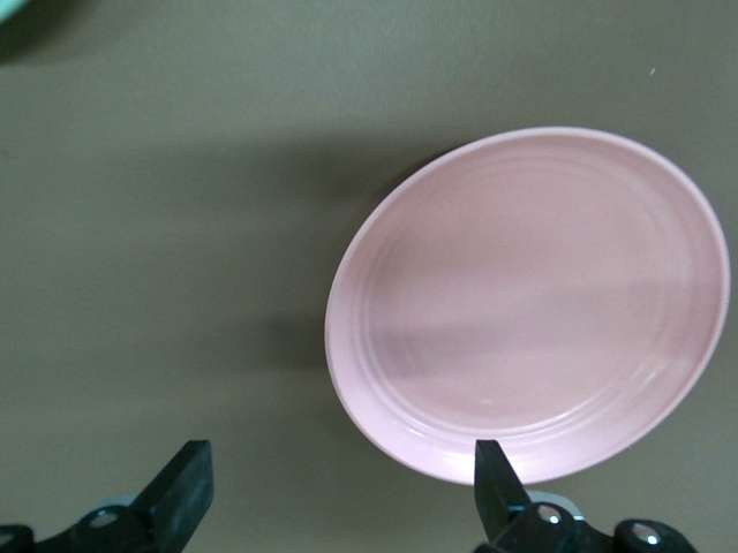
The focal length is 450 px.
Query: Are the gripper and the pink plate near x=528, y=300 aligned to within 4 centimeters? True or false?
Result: False
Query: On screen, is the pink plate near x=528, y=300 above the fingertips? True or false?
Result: True
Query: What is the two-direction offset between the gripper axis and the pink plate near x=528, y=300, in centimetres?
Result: right by 9.4 and up by 4.5
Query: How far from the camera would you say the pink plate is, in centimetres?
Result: 24.0
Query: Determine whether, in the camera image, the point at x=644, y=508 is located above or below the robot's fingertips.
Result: Below
